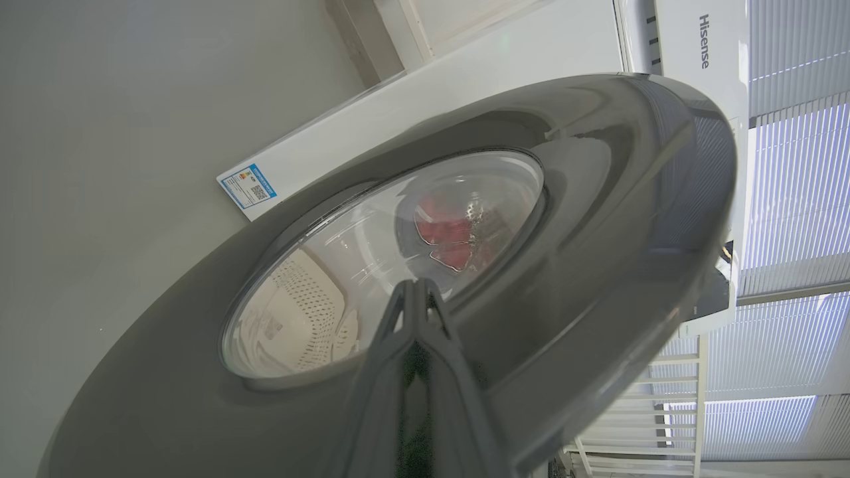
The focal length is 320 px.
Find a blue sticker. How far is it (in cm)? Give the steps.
Pixel: (248, 187)
Edges: (239, 170), (256, 204)
Size in the image = √((256 - 239)² + (204 - 170)²) = 38 px
Real size ≈ 6.7 cm
Depth = focal length · real size / size in the image = 320 · 6.7 / 38 = 56.4 cm
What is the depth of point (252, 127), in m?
0.711
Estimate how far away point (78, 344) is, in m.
0.399
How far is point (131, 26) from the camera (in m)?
0.527
